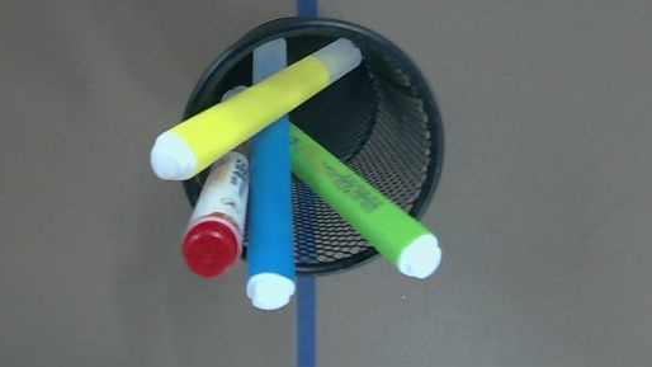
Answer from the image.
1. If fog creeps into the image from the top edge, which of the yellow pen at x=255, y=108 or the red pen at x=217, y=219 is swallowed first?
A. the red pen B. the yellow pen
B.
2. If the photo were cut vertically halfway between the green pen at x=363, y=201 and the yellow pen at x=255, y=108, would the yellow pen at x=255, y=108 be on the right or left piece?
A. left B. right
A.
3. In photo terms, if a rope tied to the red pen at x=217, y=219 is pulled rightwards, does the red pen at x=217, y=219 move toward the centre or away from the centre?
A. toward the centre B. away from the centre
A.
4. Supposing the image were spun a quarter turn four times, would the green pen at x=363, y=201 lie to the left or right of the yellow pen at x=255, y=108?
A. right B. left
A.
